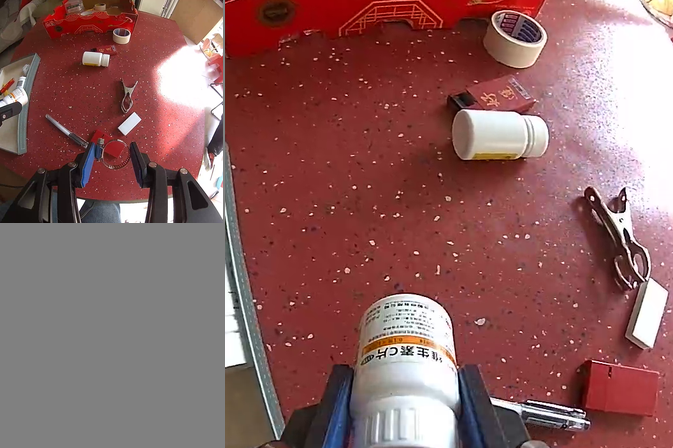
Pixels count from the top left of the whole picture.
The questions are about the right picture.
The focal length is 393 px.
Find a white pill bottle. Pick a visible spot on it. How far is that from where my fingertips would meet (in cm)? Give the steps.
Where the fingertips would meet: at (403, 380), depth ≈ 13.1 cm
White pill bottle: at (404, 348), depth ≈ 10.9 cm
Forward = object depth - fingertip depth = 10.9 - 13.1 = -2.2 cm
Right of the fingertips ≈ 0.0 cm
Down from the fingertips ≈ -1.5 cm
Total distance = sqrt(forward^2 + right^2 + down^2) = sqrt((-2.2)^2 + 0.0^2 + (-1.5)^2) = 2.7 cm
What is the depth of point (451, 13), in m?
0.292
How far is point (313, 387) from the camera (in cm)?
22.4
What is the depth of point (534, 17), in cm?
31.3
